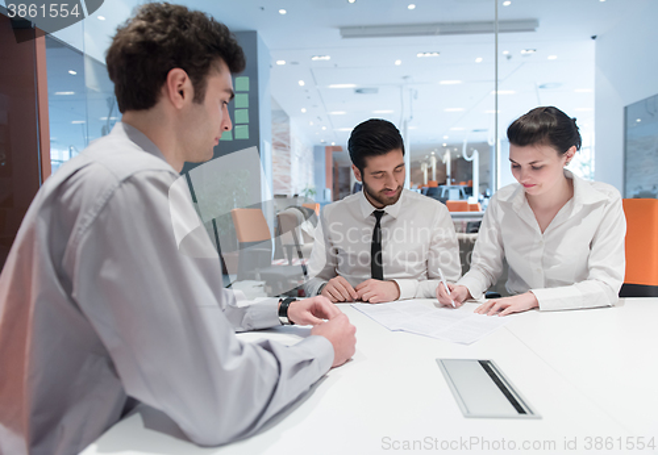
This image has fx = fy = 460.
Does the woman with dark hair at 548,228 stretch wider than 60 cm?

No.

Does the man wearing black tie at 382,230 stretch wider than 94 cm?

No.

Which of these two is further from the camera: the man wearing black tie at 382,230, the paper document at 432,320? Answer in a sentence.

Comparing how far the man wearing black tie at 382,230 and the paper document at 432,320 are from the camera, the farther is the man wearing black tie.

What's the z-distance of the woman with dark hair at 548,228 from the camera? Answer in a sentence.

The woman with dark hair at 548,228 is at a depth of 142.8 cm.

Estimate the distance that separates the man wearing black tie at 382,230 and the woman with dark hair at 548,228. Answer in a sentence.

Taking depth into account, the man wearing black tie at 382,230 and the woman with dark hair at 548,228 are 52.8 cm apart.

